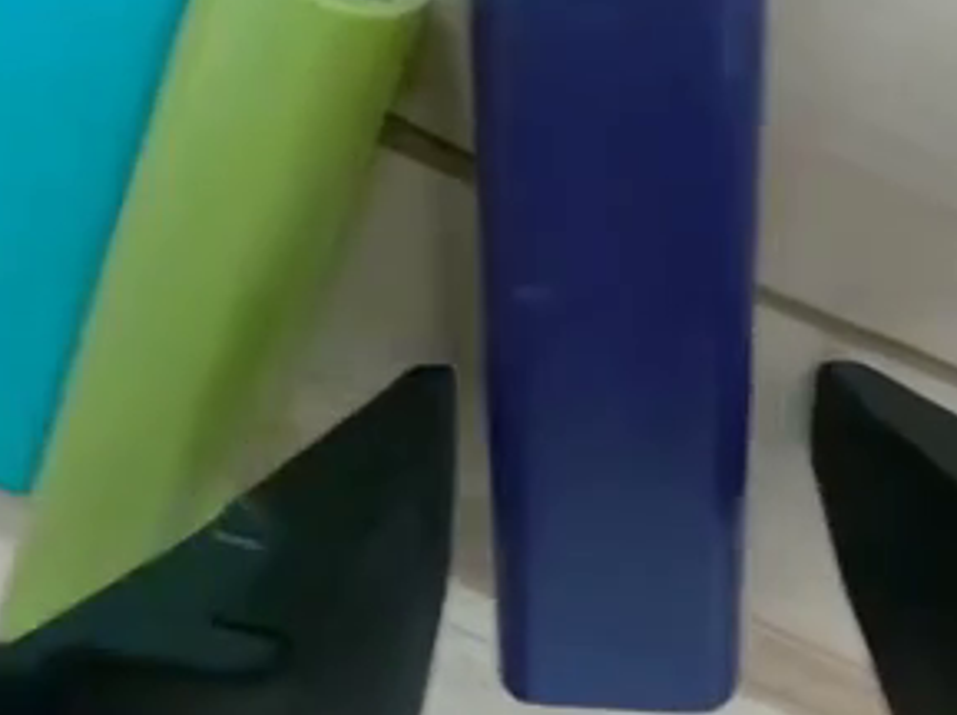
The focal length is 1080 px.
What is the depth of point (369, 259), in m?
0.110
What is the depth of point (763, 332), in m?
0.109
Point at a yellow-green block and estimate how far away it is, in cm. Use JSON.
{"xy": [296, 31], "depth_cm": 8.2}
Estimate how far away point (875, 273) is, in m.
0.106
